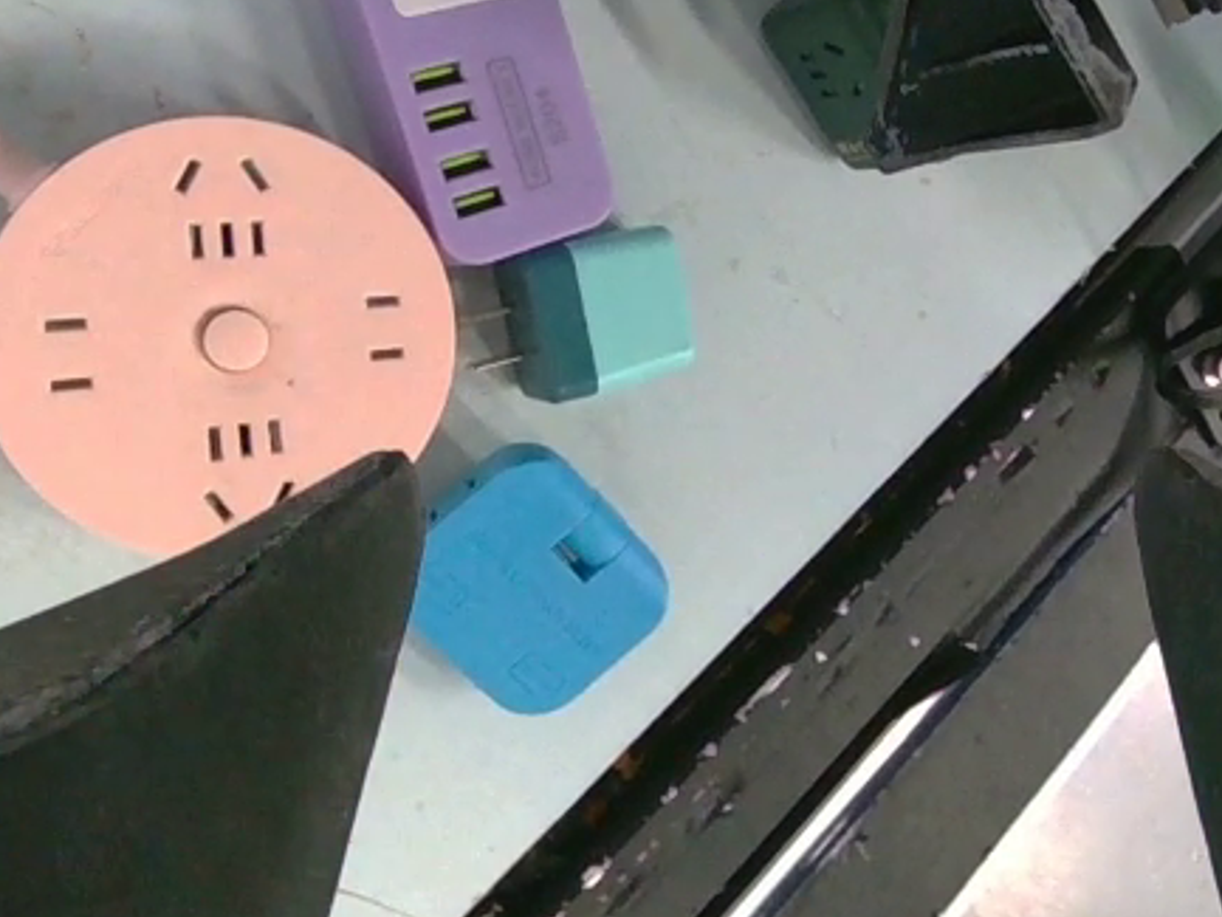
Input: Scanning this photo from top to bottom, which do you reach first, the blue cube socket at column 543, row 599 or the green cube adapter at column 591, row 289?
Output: the green cube adapter
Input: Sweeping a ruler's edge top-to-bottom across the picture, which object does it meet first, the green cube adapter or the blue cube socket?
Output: the green cube adapter
